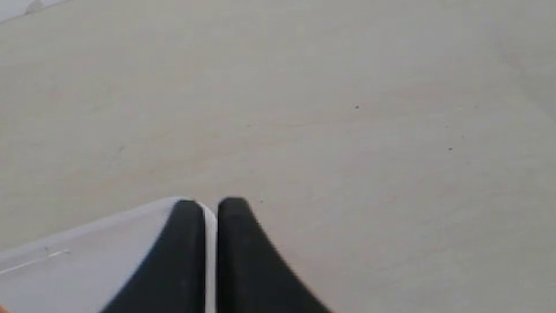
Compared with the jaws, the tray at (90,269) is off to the left.
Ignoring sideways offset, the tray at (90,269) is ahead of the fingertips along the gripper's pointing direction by 16 cm.
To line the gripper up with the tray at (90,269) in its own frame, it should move 6 cm left and 13 cm down.
